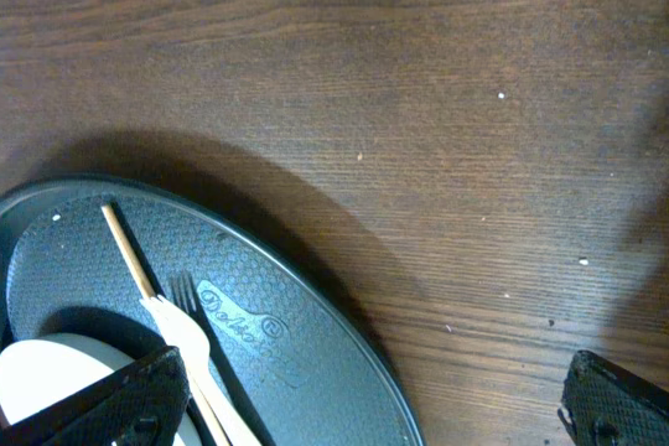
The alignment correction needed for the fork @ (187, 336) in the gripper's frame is 12 centimeters left and 10 centimeters down.
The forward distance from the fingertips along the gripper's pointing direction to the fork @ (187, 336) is 13 centimeters.
